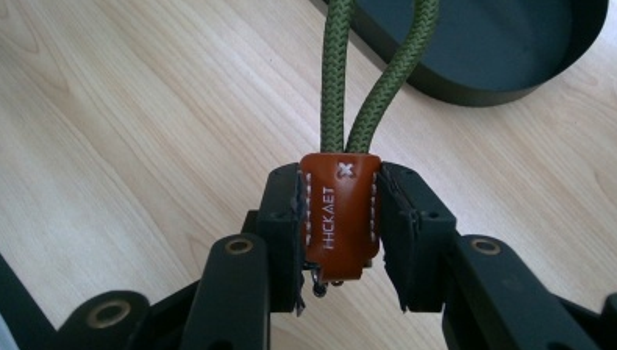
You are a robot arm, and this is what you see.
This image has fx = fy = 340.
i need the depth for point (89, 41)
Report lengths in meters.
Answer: 0.251 meters
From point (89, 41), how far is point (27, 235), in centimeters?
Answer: 14.4 centimeters
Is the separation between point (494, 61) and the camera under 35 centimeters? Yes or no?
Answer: yes
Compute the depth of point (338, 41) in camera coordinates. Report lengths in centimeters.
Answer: 9.1 centimeters
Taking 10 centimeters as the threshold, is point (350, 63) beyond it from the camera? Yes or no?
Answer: yes
